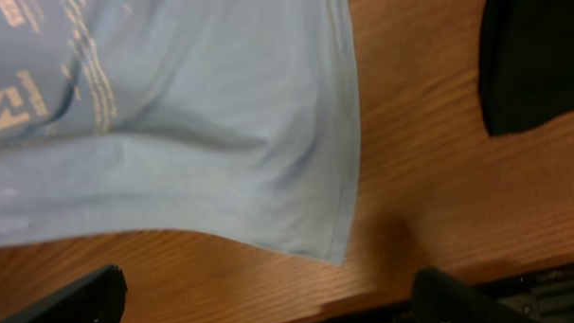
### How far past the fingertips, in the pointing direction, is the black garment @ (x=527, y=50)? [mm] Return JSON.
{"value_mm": 178}

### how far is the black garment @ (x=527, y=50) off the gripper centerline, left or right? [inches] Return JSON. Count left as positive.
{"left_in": -7.7}

